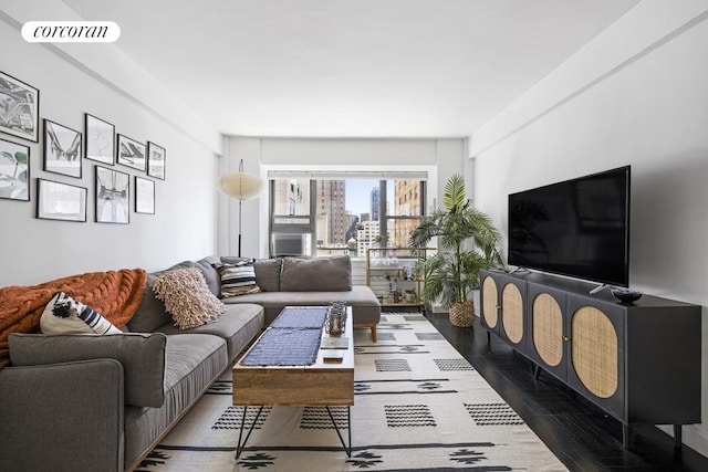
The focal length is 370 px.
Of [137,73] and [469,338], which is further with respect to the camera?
[469,338]

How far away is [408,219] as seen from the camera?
229 inches

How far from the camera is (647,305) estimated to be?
186 centimetres

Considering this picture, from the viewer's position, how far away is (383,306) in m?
5.18

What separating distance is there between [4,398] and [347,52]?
108 inches

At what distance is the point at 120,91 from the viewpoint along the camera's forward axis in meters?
2.81

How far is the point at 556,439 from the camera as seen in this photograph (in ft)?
6.48

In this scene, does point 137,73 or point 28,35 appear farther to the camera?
point 137,73

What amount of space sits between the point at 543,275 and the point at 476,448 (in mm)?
1782

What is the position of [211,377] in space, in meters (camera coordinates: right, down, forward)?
(-0.88, 0.88, 2.28)

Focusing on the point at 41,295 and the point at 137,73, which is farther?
the point at 137,73

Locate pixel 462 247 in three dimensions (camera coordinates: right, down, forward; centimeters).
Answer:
(150, 15, 507)

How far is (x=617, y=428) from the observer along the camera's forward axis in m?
2.07

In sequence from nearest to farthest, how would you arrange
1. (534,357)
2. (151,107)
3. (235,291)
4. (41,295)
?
1. (41,295)
2. (534,357)
3. (151,107)
4. (235,291)

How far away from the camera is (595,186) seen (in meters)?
2.32

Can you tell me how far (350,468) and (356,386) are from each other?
2.96ft

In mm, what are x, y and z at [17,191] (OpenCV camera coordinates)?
(-1768, -232, 1931)

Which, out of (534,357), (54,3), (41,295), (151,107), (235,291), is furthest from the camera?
(235,291)

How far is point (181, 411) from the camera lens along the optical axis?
1.90 metres

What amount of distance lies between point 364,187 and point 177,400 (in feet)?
14.7

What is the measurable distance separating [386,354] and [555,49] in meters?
2.79

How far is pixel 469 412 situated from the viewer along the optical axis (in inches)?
88.9

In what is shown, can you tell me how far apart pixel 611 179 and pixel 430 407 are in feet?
5.79
